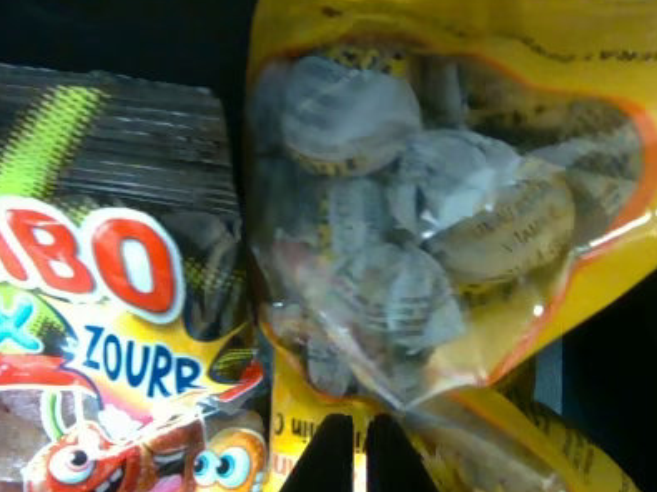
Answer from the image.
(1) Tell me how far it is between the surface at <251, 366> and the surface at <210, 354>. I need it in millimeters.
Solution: I get 9 millimeters.
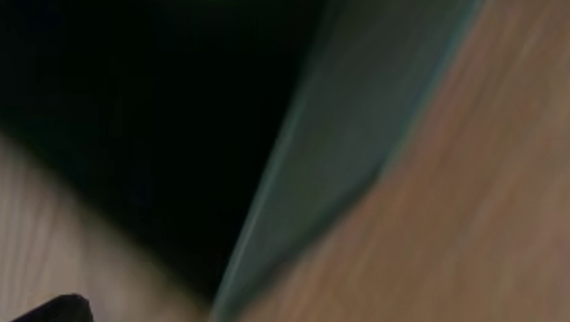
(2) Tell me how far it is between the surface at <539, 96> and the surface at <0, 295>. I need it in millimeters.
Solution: I get 359 millimeters.
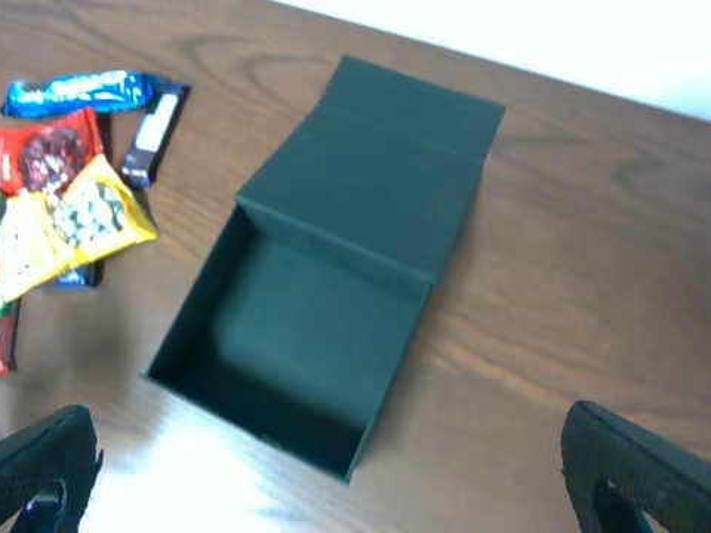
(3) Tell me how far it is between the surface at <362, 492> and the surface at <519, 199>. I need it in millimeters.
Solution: I get 335 millimeters.
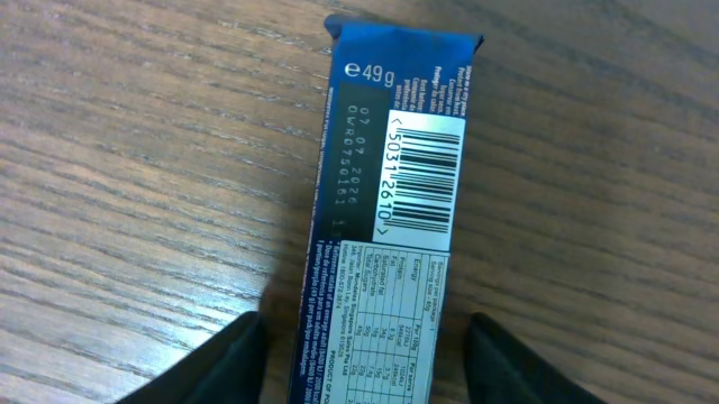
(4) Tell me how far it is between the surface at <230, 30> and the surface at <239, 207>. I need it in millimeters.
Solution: I get 50 millimeters.
